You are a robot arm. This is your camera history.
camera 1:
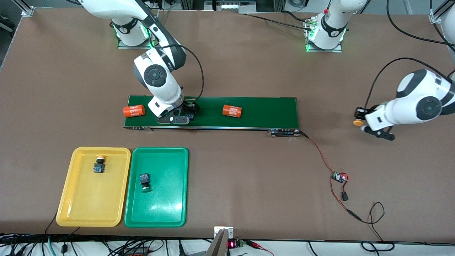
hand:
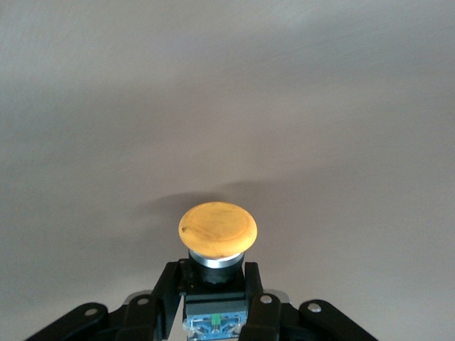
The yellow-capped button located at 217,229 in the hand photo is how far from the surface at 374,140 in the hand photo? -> approximately 118 mm
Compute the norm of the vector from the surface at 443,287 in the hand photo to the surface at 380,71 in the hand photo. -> approximately 211 mm
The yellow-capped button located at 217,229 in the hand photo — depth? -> approximately 131 mm
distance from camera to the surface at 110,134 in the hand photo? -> approximately 153 mm
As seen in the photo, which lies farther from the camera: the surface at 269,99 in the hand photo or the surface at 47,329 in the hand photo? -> the surface at 269,99 in the hand photo
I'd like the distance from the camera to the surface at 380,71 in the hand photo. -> approximately 157 mm
